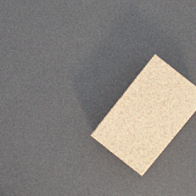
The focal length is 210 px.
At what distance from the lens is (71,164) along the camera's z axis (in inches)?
8.50

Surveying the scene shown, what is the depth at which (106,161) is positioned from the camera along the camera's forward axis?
0.21 metres

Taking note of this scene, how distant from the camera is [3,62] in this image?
22.5 cm

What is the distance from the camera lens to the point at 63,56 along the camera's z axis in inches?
8.74

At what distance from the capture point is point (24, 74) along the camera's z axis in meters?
0.22

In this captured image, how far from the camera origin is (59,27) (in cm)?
22.4

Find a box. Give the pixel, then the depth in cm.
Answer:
[149,115], 18.8 cm

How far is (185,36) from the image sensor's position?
0.709 ft

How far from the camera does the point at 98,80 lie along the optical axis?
21.9 cm
